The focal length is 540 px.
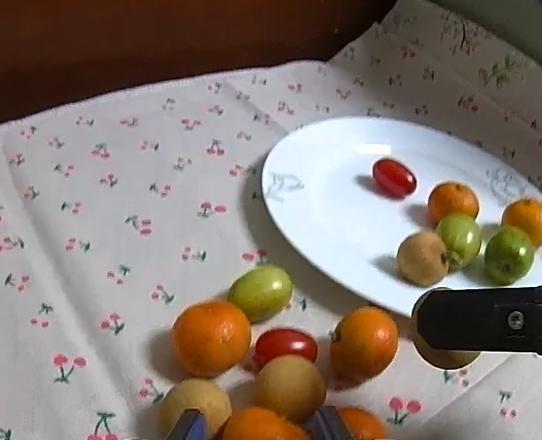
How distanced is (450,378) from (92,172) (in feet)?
0.79

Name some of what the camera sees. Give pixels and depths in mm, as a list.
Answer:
- dark brown wooden headboard (147, 1): 411 mm

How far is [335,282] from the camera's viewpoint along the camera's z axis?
0.28 metres

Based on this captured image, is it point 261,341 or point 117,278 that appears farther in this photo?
point 117,278

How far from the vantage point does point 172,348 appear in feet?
0.71

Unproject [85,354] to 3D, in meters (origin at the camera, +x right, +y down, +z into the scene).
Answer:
(-0.082, 0.058, 0.224)

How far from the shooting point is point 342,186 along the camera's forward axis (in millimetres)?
344

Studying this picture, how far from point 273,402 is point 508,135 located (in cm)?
32.5

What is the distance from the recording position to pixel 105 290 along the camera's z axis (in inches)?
9.98

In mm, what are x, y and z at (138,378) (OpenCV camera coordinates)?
(-56, 66, 217)

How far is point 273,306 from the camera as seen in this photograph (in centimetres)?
24.7

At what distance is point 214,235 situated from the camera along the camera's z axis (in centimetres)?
29.7

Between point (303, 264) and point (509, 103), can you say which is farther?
point (509, 103)

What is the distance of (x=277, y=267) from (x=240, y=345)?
51 millimetres

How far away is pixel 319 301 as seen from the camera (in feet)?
0.88

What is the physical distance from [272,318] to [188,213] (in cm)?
8.8

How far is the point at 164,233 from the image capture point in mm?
293

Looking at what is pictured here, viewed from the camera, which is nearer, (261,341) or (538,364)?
(261,341)
